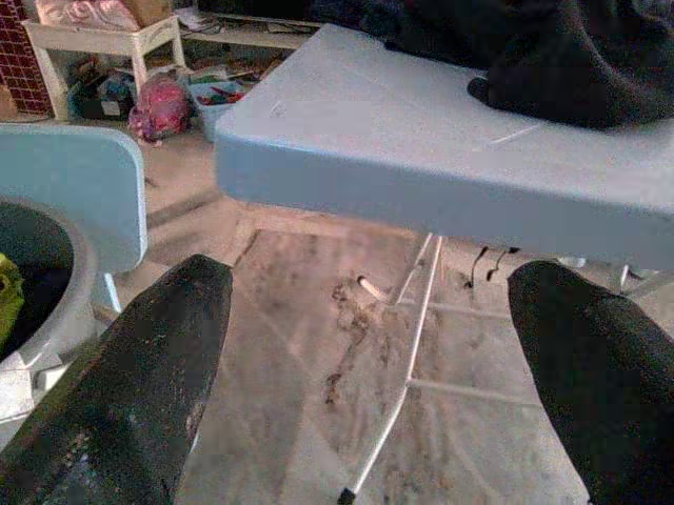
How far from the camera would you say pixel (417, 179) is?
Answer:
The camera is 249 millimeters from pixel (417, 179).
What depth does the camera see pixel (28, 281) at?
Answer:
Pixel (28, 281) sits about 421 millimeters away.
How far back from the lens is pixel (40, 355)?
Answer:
Depth: 318 millimeters.
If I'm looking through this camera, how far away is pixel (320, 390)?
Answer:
I'd estimate 977 millimeters.
